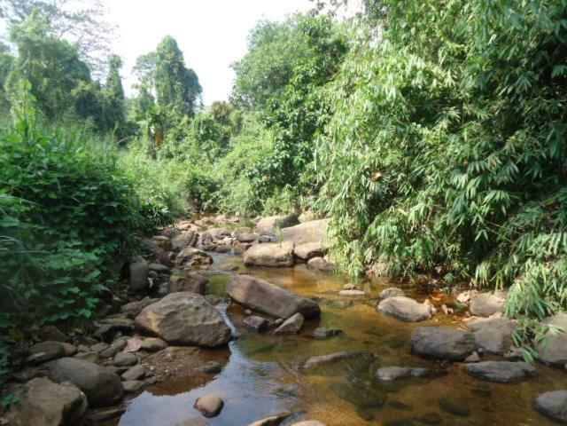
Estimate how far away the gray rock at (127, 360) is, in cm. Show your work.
Edges: (113, 359), (138, 359)
Physical size ≈ 23.8 cm
Apparent size = 138 − 113 = 25 px
Focal length ≈ 400 px
Distance from the camera = focal length × physical size / apparent size = 400 × 23.8 / 25 = 380.8 cm
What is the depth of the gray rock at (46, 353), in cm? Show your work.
Edges: (27, 358), (64, 347)
Physical size ≈ 31.9 cm
Apparent size = √((64 − 27)² + (358 − 347)²) = 39 px
Distance from the camera = focal length × physical size / apparent size = 400 × 31.9 / 39 = 327.2 cm
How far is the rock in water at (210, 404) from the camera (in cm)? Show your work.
Edges: (193, 405), (224, 405)
Physical size ≈ 24.9 cm
Apparent size = 224 − 193 = 31 px
Distance from the camera = focal length × physical size / apparent size = 400 × 24.9 / 31 = 321.3 cm
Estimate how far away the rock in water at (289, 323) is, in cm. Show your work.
Edges: (275, 334), (303, 315)
Physical size ≈ 39.7 cm
Apparent size = √((303 − 275)² + (334 − 315)²) = 34 px
Distance from the camera = focal length × physical size / apparent size = 400 × 39.7 / 34 = 467.1 cm
